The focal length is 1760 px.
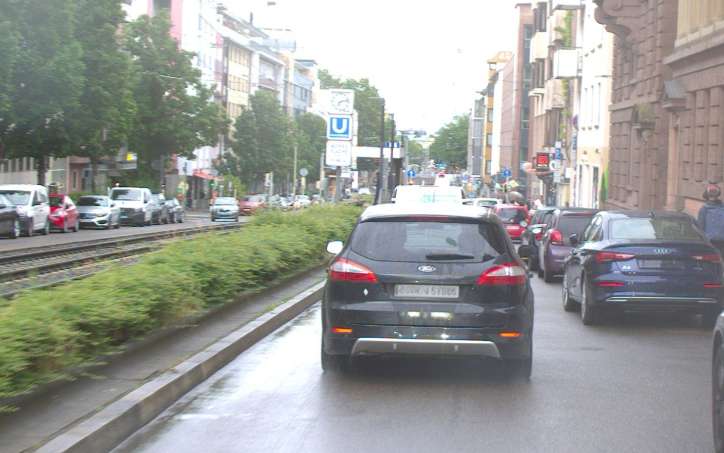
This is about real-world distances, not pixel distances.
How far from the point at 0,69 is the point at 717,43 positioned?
29.7 meters

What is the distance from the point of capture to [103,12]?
75.7 m

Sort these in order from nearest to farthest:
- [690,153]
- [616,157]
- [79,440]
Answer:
[79,440]
[690,153]
[616,157]

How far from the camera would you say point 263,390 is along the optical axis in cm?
1303

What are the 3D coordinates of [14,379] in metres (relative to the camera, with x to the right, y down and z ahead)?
(-1.91, 0.84, 9.69)

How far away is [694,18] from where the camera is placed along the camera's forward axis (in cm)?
4613

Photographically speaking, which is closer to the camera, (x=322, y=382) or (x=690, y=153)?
(x=322, y=382)

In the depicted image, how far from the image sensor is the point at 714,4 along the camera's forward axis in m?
40.0

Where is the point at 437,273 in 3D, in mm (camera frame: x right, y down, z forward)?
(589, 365, 13800)

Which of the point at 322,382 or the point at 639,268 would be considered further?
the point at 639,268

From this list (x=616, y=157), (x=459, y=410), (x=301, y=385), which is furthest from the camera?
(x=616, y=157)

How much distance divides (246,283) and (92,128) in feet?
176

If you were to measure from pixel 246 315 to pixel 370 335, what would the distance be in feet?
15.4

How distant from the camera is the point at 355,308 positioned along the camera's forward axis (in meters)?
13.9

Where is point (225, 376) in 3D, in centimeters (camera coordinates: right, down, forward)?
(-111, 121, 1426)

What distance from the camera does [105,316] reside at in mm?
12952

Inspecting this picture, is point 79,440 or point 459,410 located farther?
point 459,410

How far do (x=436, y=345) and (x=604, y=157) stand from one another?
55.8 metres

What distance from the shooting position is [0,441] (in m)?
8.81

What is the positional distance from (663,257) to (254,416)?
10582 mm

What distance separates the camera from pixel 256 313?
19111 millimetres

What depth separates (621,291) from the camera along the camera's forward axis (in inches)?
837

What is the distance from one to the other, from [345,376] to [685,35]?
1329 inches
